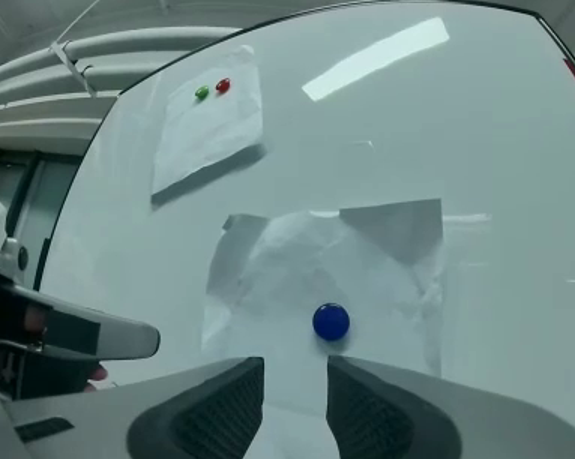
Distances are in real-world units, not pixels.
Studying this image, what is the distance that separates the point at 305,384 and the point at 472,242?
7.08 inches

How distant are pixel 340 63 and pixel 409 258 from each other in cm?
28.2

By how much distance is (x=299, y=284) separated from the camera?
192 mm

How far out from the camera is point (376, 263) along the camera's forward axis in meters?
0.173

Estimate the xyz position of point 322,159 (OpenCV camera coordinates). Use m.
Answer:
(0.035, -0.073, 0.231)

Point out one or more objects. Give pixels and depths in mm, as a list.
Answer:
- sheet [331, 260]: 188 mm
- magnet [331, 323]: 166 mm

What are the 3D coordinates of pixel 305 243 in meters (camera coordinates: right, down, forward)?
(0.016, 0.013, 0.201)

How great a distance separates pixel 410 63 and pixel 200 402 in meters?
0.373

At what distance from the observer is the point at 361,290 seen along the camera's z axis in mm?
171

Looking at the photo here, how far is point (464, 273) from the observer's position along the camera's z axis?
0.145m

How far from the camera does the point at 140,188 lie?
1.168 ft

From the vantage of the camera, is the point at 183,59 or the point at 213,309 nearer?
the point at 213,309

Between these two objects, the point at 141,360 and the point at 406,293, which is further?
the point at 141,360

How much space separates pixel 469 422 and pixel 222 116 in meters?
0.389

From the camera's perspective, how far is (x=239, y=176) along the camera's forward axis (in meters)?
0.268

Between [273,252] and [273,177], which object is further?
[273,177]

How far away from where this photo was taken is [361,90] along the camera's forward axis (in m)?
0.246

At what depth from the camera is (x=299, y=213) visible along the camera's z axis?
0.216 m
